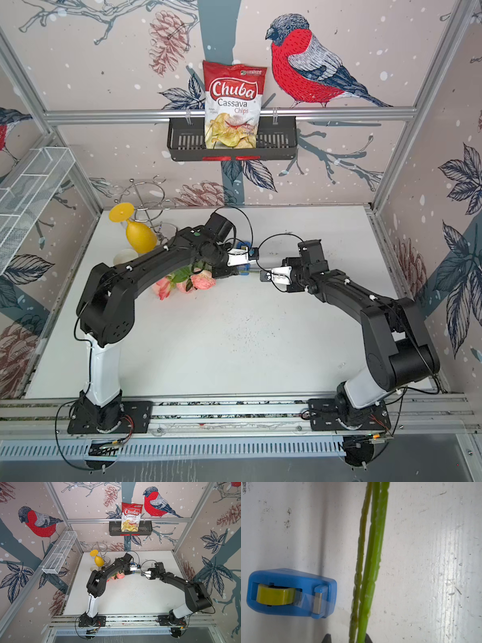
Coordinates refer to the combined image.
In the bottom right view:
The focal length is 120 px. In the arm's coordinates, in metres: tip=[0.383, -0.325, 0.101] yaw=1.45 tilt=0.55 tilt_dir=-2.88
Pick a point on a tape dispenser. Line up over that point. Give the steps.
Tape dispenser: pixel (290, 594)
Spot straight below the gripper: (358, 609)
Offset right in the picture ≈ -0.084 m
Offset up in the picture ≈ 0.025 m
Picture right, in the arm's axes = (cos(yaw), sin(yaw)) = (cos(1.45), sin(1.45)) = (0.121, 0.993)
Picture up, in the arm's axes = (-sin(yaw), cos(yaw)) = (-0.993, 0.121)
Move = offset right × picture right + offset up × picture up = -0.084 × (0.121, 0.993) + 0.025 × (-0.993, 0.121) = (-0.035, -0.080) m
New position = tip + move = (0.383, -0.325) + (-0.035, -0.080) = (0.348, -0.405) m
Distance to move = √((-0.035)² + (-0.080)²) = 0.087 m
Lined up before the move (within 0.02 m)? 0.087 ≥ 0.02, so no
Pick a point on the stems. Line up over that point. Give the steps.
Stems: pixel (370, 559)
Spot straight below the gripper: (358, 609)
Offset right in the picture ≈ 0.020 m
Offset up in the picture ≈ 0.056 m
Picture right, in the arm's axes = (cos(yaw), sin(yaw)) = (cos(1.45), sin(1.45)) = (0.121, 0.993)
Picture up, in the arm's axes = (-sin(yaw), cos(yaw)) = (-0.993, 0.121)
Move = offset right × picture right + offset up × picture up = 0.020 × (0.121, 0.993) + 0.056 × (-0.993, 0.121) = (-0.053, 0.027) m
New position = tip + move = (0.383, -0.325) + (-0.053, 0.027) = (0.330, -0.298) m
Distance to move = √((-0.053)² + 0.027²) = 0.059 m
Lined up before the move (within 0.02 m)? 0.059 ≥ 0.02, so no
